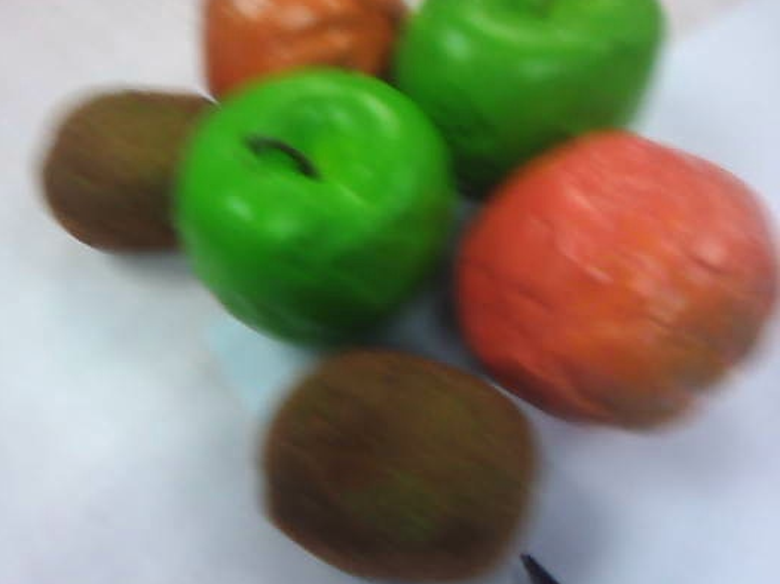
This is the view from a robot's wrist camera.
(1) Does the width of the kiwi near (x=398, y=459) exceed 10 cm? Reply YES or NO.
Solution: NO
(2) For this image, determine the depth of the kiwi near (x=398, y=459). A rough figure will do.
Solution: roughly 15 cm
